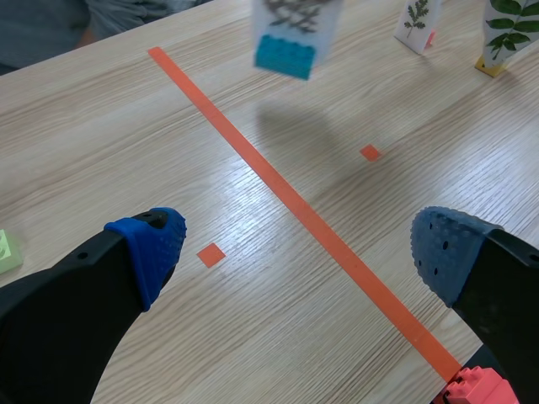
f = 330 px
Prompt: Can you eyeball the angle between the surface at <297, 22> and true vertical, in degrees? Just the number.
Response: 0

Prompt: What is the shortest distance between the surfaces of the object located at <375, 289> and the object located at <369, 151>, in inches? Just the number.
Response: 3.8

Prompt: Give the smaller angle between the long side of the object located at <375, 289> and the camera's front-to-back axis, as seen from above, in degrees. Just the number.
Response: 38

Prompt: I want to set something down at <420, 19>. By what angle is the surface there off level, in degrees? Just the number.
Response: 89

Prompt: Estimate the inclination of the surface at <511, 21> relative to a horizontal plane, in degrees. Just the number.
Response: 90

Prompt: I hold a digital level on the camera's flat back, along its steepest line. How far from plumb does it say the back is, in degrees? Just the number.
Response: 58

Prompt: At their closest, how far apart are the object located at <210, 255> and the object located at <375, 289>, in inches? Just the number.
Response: 3.3

